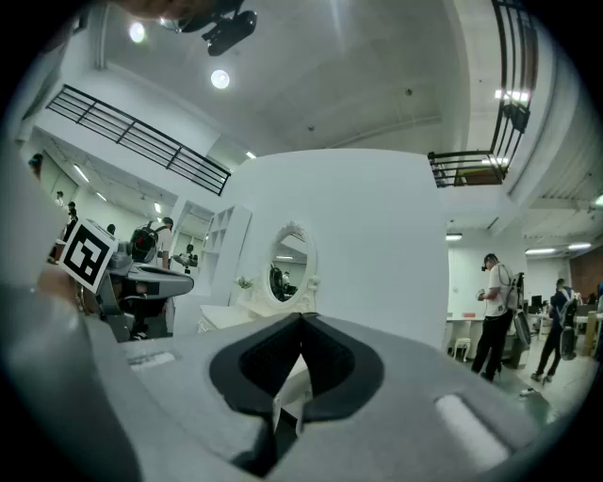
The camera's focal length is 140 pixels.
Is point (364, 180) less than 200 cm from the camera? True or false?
True

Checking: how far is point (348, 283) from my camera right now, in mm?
814 mm

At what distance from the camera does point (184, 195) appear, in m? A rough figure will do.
2.82 m

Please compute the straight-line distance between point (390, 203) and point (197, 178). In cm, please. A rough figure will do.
450 cm

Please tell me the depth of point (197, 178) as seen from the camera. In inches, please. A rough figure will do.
128 in

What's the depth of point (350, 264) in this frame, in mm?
845 mm

